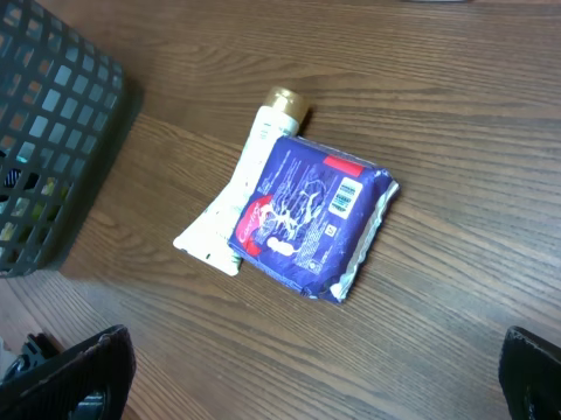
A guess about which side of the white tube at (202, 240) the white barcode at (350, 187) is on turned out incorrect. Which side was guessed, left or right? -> Left
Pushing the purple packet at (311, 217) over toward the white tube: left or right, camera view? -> Left
